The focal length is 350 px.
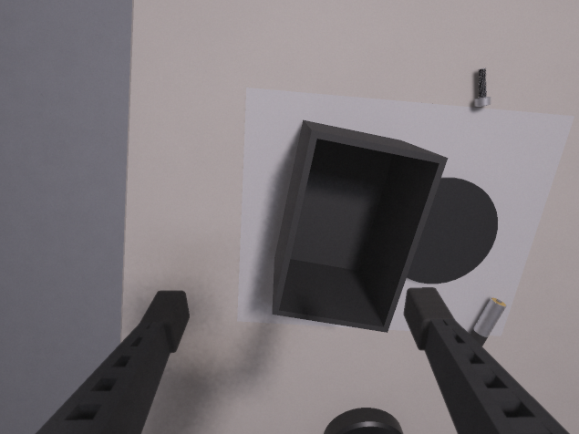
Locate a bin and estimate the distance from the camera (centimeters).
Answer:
(351, 225), 30.8 centimeters

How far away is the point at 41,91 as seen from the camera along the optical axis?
1.119 meters

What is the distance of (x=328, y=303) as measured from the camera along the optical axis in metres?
0.260

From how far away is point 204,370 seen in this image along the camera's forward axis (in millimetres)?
361

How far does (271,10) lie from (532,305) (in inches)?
14.00

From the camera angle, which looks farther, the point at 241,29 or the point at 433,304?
the point at 241,29

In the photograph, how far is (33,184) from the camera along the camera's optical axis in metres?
1.216

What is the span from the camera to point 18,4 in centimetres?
103.9

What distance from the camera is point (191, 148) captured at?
287 mm

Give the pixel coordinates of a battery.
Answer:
[488,320]

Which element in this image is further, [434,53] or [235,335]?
[235,335]

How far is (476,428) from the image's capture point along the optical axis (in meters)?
0.080

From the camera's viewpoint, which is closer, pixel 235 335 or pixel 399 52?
pixel 399 52

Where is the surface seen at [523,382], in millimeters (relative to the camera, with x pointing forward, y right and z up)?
(375, 250, -176)

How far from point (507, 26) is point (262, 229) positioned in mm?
246

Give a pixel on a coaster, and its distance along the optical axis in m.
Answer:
(454,232), 0.312 m

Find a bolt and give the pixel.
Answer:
(482, 90)

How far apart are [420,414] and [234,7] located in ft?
1.419

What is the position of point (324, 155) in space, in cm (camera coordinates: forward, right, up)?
(28.8, 2.8, 5.0)

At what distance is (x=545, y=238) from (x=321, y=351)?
23.5cm

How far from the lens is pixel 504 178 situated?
0.301m
